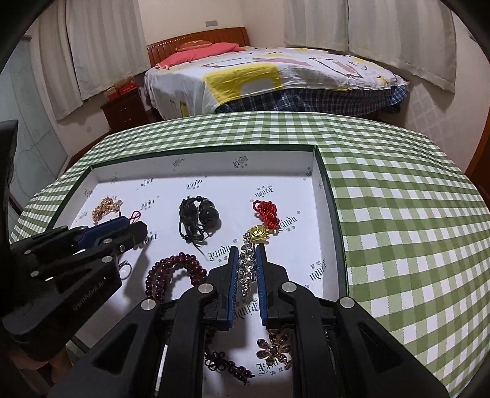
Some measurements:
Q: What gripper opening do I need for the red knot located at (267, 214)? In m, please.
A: approx. 0.016 metres
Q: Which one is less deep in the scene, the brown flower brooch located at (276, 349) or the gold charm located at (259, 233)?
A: the brown flower brooch
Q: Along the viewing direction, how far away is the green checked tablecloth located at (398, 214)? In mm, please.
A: approx. 144 millimetres
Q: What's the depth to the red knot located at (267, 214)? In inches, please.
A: approx. 5.9 inches
